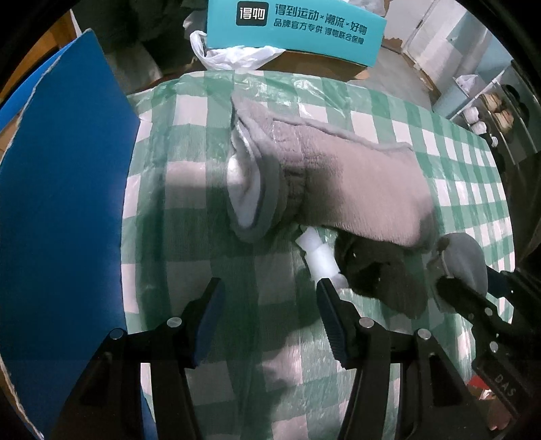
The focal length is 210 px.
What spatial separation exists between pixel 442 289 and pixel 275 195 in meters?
0.133

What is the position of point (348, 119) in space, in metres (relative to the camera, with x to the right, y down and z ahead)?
(0.079, -0.109, 0.178)

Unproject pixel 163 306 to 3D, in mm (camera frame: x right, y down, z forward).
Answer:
(-67, 50, 114)

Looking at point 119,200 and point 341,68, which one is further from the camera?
point 341,68

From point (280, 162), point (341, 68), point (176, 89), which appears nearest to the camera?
point (280, 162)

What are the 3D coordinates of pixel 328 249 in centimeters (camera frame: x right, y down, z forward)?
(4.1, 1.5, 13.8)

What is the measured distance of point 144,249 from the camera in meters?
0.122

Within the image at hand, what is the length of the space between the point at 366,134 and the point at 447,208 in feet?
0.481

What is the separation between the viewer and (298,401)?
119 mm

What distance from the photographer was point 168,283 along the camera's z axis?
0.117 m

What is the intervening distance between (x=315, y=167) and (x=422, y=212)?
10.3cm

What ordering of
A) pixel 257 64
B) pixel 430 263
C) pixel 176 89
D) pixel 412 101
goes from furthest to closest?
pixel 412 101 → pixel 257 64 → pixel 176 89 → pixel 430 263

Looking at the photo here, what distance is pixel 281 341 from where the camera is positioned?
131 mm

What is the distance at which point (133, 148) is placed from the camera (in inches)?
5.56

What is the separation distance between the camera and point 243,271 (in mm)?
135

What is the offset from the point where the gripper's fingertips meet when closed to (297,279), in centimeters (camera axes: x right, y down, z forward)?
(2.0, 0.2, 1.3)

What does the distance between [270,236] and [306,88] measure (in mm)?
149

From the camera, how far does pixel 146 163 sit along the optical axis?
0.444ft

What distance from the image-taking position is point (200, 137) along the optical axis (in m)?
0.143

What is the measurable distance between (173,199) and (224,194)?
0.118 feet

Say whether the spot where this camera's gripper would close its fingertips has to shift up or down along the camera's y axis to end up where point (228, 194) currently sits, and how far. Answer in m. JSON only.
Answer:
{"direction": "up", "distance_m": 0.058}

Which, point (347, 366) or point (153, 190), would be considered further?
point (153, 190)

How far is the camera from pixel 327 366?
0.133 m

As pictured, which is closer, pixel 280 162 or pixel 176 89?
pixel 280 162

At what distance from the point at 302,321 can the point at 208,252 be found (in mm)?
82

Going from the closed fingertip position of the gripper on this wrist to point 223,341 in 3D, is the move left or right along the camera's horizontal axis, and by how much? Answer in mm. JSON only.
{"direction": "left", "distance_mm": 30}

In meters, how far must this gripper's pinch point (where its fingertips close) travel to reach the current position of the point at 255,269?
0.013
